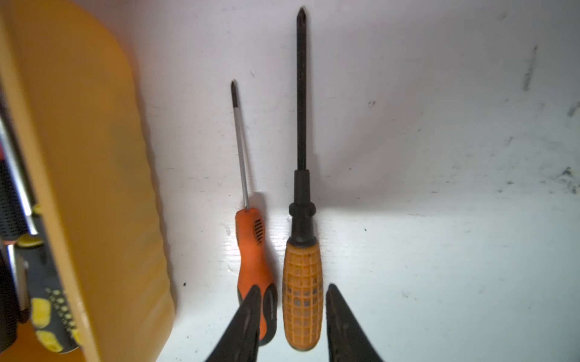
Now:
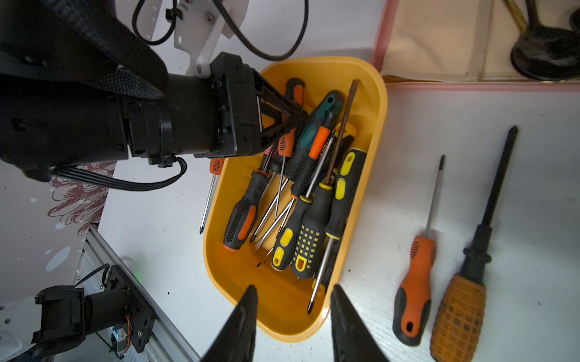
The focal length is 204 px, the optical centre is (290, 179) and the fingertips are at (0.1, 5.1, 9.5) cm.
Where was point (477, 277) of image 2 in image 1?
[306, 240]
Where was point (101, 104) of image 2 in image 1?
out of view
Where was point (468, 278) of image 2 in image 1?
[298, 244]
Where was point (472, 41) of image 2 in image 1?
out of view
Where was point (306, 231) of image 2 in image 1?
[56, 295]
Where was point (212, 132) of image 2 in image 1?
out of view
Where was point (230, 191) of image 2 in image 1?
out of view
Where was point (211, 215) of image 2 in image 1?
out of view
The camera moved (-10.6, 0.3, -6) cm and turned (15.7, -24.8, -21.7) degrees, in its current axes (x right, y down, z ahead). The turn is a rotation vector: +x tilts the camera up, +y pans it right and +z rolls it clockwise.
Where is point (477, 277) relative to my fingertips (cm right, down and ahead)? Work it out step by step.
In image 1: (306, 240)
Lens distortion: small
Corrected for the turn = (306, 240) rotated by (-15.7, 24.8, 21.7) degrees = (367, 342)
Disparity in x = 367 - 477 = -110 px
Pixels from centre = 367 - 290 = 77 px
Depth = (focal length * move right - pixels from centre * move ahead) / disparity = (204 * (-10.6) - 77 * (-6)) / (-110) = (-2162.4 - (-462)) / (-110) = -1700.4 / (-110) = 15.5 cm
Right of the camera ~ 14.3 cm
Down from the camera ~ 7.0 cm
From the fingertips = (right, down, depth) - fingertips = (14.3, 7.0, 15.5) - (0.1, 5.1, 9.5) = (14.2, 1.9, 6.0) cm
Would closing now pinch that exact spot? no
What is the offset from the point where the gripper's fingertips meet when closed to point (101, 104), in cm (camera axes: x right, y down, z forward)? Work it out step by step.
In image 1: out of view, so can't triangulate
Estimated depth ~ 10.0 cm
Right of the camera ~ -9.3 cm
Down from the camera ~ -3.5 cm
From the fingertips = (right, down, depth) - fingertips = (-9.3, -3.5, 10.0) - (0.1, 5.1, 9.5) = (-9.4, -8.6, 0.5) cm
Would closing now pinch that exact spot? no
